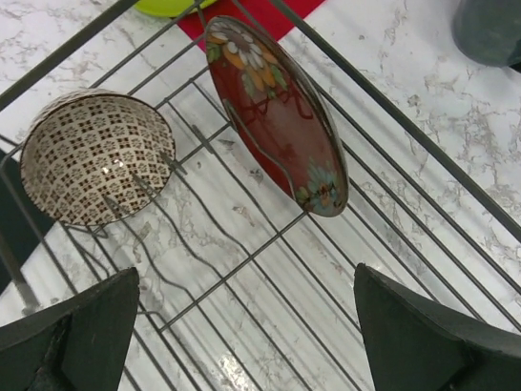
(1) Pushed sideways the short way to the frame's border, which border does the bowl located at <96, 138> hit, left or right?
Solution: left
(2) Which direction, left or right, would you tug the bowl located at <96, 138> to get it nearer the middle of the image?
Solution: right
